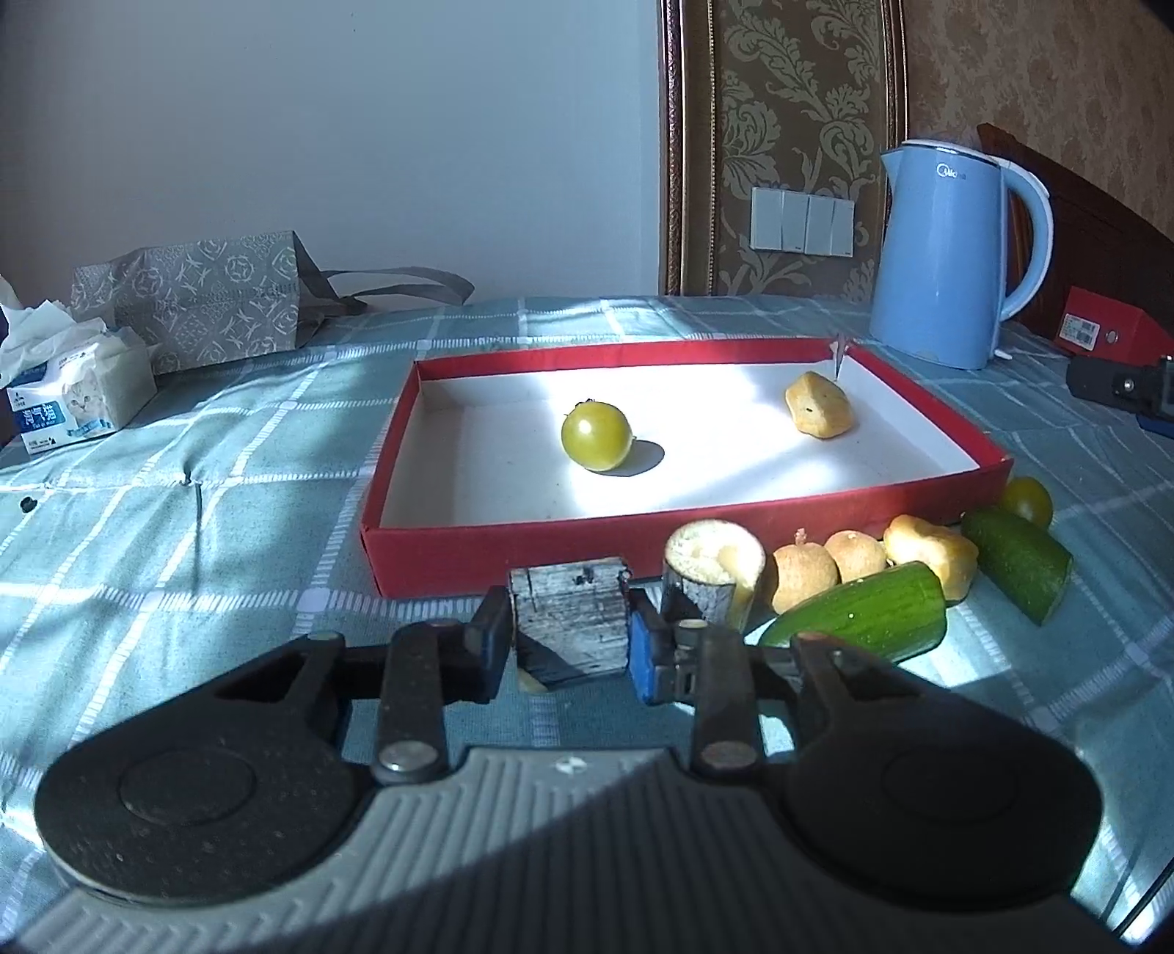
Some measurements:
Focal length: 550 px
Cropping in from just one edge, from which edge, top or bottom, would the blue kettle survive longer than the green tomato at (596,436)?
Bottom.
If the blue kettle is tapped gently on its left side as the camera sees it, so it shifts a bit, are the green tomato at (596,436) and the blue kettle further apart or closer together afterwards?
Further apart.
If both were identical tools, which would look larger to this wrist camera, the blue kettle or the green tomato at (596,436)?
The green tomato.
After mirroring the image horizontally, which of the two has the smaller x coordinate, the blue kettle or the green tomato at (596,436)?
The blue kettle.
